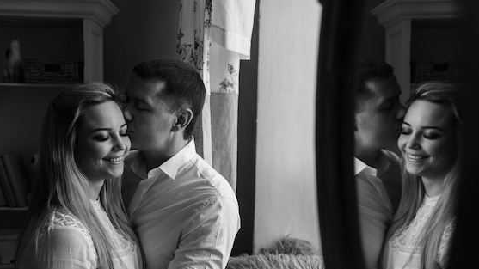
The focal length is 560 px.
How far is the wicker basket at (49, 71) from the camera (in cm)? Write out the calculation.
Opposite edges: (22, 70), (83, 71)
Actual span ≈ 24.3 cm
Apparent span = √((83 − 22)² + (71 − 70)²) = 61 px
Distance = focal length × actual span ÷ apparent span = 560 × 24.3 ÷ 61 = 223.1 cm
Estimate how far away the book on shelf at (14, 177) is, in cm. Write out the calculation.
Opposite edges: (9, 153), (25, 206)
Actual span ≈ 22.4 cm
Apparent span = √((25 − 9)² + (206 − 153)²) = 55 px
Distance = focal length × actual span ÷ apparent span = 560 × 22.4 ÷ 55 = 228.1 cm
